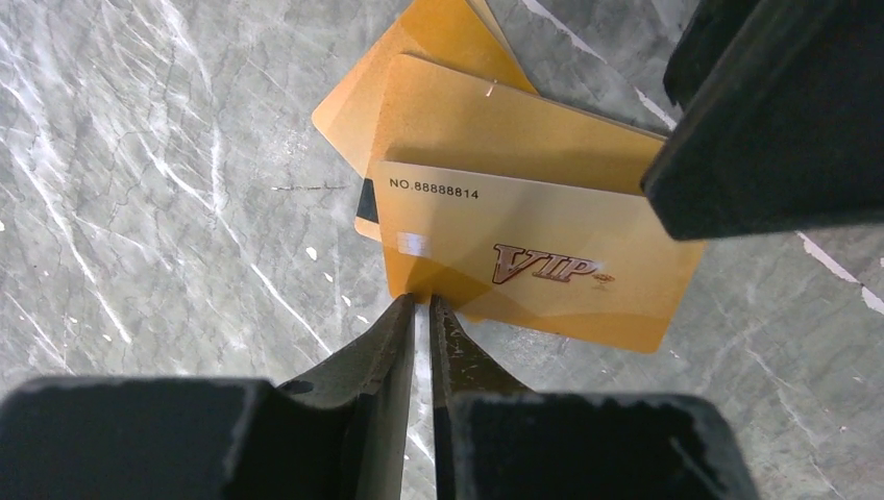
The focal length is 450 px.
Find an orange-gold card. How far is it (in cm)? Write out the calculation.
Pixel: (547, 257)
Endpoints: (381, 222), (688, 283)
Size in the image = sqrt((688 - 381)**2 + (283 - 222)**2) = 313 px
Actual size ~ 9.3 cm
Depth = focal length * actual size / size in the image = 450 * 9.3 / 313 = 13.4 cm
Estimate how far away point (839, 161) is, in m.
0.051
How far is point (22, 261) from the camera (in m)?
0.182
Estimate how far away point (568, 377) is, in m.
0.156
